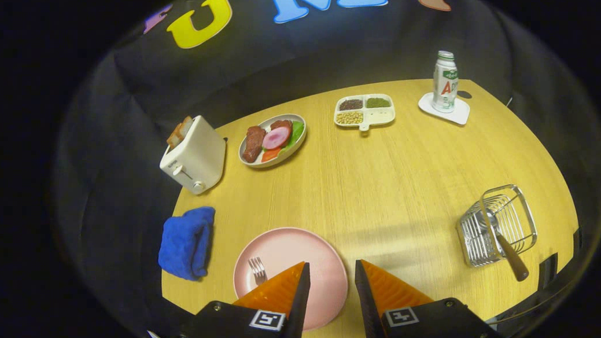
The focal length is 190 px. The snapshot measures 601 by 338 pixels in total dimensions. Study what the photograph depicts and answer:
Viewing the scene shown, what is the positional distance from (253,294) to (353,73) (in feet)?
2.238

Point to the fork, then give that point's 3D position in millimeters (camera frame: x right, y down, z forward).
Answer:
(257,271), at (-80, 191, 271)

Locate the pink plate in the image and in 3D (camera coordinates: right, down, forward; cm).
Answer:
(327, 269), at (3.4, 16.5, 23.4)

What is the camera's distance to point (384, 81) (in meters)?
0.564

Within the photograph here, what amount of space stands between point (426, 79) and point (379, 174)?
53.5 centimetres

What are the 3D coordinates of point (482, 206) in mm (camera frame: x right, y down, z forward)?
(197, 40, 132)

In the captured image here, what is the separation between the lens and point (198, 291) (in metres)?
0.289

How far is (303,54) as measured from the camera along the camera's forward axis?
500mm

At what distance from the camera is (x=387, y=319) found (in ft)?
0.157

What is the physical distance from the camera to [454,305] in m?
0.041

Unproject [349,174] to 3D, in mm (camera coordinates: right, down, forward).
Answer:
(92, 11, 353)

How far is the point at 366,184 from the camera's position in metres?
0.323

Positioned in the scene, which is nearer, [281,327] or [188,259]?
[281,327]

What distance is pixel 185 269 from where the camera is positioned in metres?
0.283

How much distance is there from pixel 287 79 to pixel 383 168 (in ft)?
1.584

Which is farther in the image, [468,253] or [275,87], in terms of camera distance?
[275,87]

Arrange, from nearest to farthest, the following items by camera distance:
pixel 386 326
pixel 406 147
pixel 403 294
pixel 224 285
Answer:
pixel 386 326 < pixel 403 294 < pixel 224 285 < pixel 406 147

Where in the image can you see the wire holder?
(498, 226)

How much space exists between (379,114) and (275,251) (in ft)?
1.387

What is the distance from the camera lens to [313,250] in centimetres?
26.3
